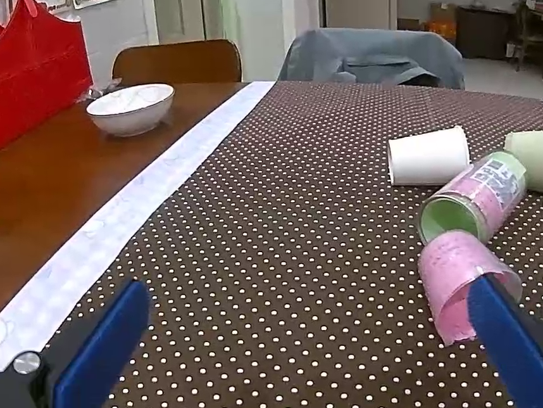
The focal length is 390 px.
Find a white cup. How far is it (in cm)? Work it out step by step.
Location: (426, 156)
Edge pixels: (389, 168), (469, 151)
Span in pixels = √((469 - 389)² + (168 - 151)²) = 82 px
True span ≈ 9.2 cm
Distance = focal length × true span / span in pixels = 390 × 9.2 / 82 = 43.8 cm
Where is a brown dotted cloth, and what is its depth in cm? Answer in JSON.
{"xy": [272, 252], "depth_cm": 36.1}
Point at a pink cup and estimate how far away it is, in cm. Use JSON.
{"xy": [455, 284], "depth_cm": 24.2}
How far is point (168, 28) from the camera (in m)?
2.302
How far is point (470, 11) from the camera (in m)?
4.155
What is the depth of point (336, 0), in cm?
366.4
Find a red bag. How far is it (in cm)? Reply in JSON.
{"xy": [11, 75], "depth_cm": 66.0}
